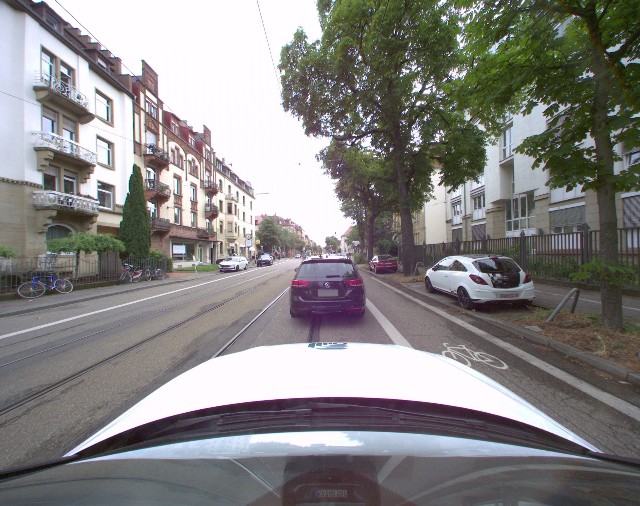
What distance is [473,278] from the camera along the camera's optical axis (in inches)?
253

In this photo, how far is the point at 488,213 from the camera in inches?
844

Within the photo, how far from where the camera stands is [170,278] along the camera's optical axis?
16.7 metres

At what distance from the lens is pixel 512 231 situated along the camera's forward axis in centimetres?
1948

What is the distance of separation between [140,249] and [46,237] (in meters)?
5.35

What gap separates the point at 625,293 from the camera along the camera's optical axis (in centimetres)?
688

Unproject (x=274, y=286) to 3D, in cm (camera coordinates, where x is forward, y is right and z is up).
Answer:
(1138, -237, -162)

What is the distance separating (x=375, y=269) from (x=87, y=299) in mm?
15903

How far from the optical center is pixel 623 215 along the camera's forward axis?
11.7m

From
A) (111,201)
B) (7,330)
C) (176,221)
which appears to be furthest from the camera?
(176,221)

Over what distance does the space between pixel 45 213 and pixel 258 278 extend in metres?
12.9

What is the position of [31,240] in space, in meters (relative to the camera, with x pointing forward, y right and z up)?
(13.85, -16.95, 0.62)

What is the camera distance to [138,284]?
1314cm

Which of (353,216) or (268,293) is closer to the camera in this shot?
(268,293)

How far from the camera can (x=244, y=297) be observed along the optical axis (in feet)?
28.0

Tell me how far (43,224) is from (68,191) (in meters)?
3.51

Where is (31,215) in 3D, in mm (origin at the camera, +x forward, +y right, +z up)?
(13850, -16956, 2036)

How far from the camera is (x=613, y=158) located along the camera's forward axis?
4.02 metres

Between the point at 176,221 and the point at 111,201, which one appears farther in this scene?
the point at 176,221

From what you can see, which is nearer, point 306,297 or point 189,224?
point 306,297

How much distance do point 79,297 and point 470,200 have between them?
29039 millimetres

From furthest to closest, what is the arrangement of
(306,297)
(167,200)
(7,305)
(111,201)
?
(167,200) > (111,201) > (7,305) > (306,297)

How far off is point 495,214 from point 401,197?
42.6 ft
